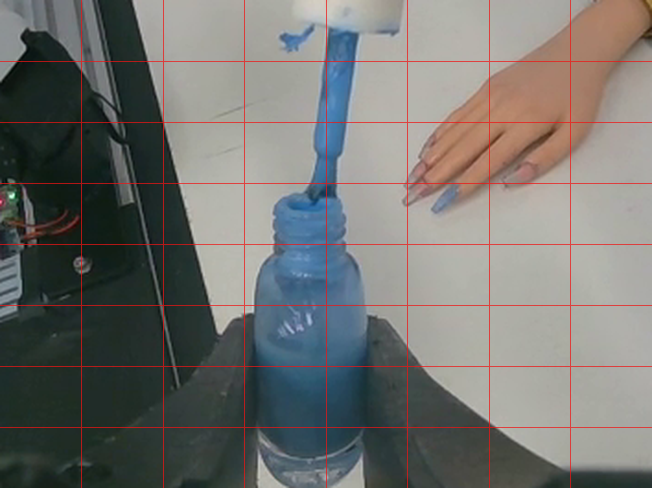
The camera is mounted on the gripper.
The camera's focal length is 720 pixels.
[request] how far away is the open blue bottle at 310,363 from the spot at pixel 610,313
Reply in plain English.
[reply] Looks like 399 mm.
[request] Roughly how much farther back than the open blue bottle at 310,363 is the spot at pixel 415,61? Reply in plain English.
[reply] Around 495 mm, I think.
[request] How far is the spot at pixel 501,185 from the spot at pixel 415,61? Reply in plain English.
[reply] Approximately 147 mm.
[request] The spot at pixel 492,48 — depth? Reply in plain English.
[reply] Around 608 mm.
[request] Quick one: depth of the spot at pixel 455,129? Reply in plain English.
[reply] I'd estimate 542 mm.
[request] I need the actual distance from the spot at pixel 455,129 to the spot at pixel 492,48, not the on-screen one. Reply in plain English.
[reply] Roughly 111 mm.
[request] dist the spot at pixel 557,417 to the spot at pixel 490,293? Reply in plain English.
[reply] Approximately 93 mm.
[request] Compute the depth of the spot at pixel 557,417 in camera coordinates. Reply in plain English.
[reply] The depth is 440 mm.
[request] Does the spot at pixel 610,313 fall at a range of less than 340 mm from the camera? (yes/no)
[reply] No
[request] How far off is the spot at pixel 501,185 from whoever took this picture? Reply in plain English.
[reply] About 534 mm.
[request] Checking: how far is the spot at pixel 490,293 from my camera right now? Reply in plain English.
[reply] 491 mm from the camera.
